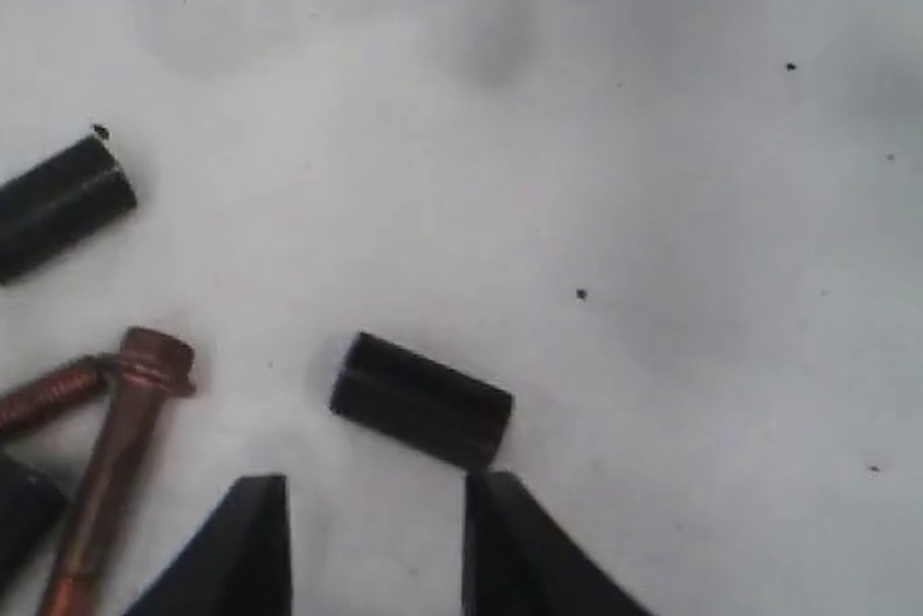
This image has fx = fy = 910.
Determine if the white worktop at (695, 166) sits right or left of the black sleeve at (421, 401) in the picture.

Right.

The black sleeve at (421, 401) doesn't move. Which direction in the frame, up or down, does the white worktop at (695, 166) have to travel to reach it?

Down.

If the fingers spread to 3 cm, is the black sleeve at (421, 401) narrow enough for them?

Yes.

